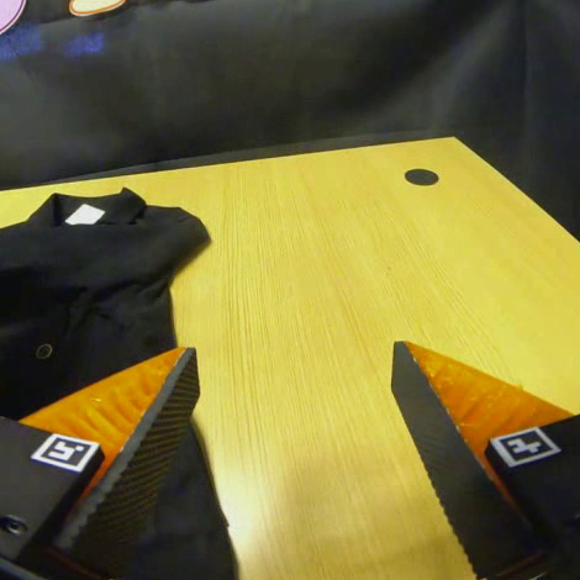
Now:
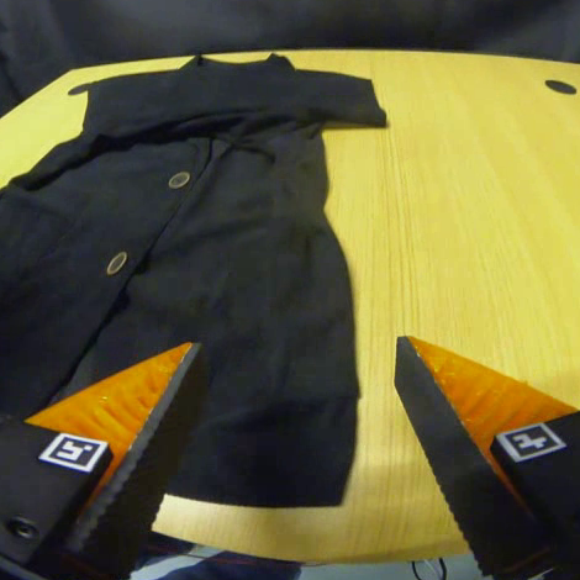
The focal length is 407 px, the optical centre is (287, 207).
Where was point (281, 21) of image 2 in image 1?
[138, 135]
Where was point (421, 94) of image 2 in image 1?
[272, 219]
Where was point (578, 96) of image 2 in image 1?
[438, 185]
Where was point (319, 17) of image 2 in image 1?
[175, 127]
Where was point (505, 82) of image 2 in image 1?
[361, 181]
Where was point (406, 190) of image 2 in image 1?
[253, 355]
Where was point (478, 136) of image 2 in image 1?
[330, 268]
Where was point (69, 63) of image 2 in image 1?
out of view
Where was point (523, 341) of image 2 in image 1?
[379, 499]
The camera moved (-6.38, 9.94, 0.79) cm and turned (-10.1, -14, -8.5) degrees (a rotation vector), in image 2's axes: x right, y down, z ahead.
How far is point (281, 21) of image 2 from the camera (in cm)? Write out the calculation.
Match in image 1: (138, 135)
Lens distortion: too large to triangulate
Depth ≈ 76.0 cm
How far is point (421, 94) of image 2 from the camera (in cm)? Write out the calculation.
Match in image 1: (272, 219)
Lens distortion: too large to triangulate
Depth ≈ 49.0 cm
